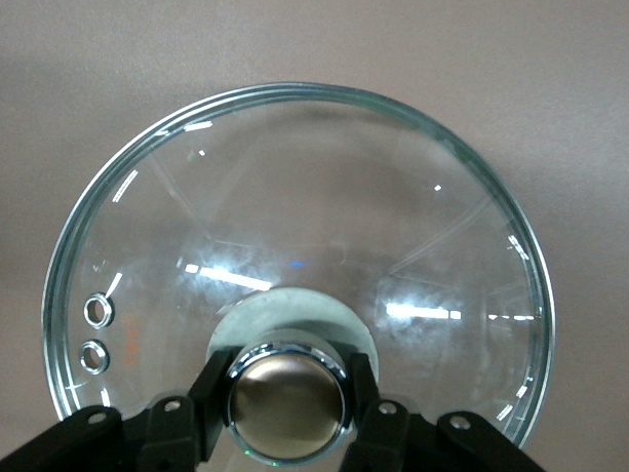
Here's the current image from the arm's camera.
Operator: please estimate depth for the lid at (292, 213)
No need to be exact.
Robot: 26 cm
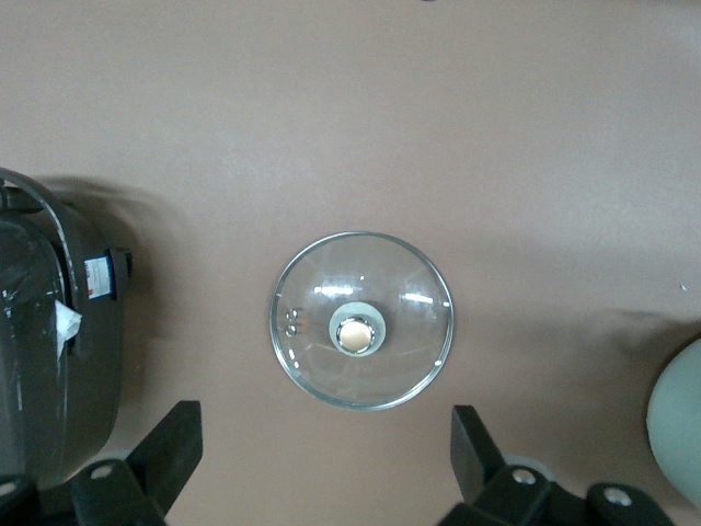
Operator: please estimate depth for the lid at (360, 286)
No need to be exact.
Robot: 55 cm
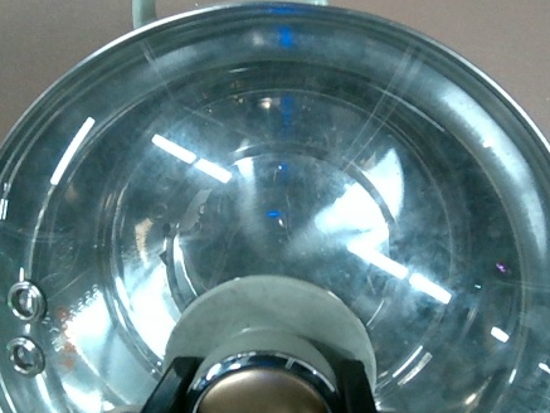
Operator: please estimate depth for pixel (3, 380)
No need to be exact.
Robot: 19 cm
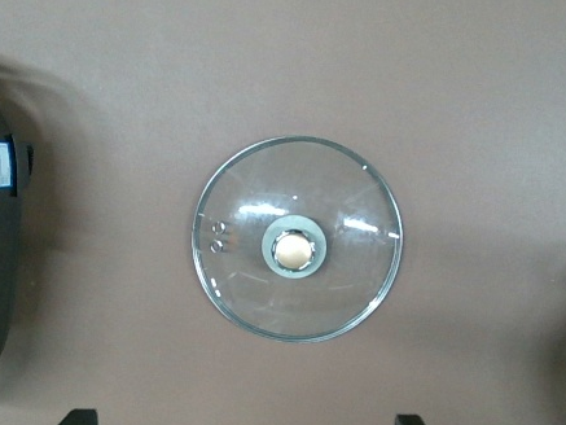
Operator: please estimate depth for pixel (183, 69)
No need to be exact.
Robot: 57 cm
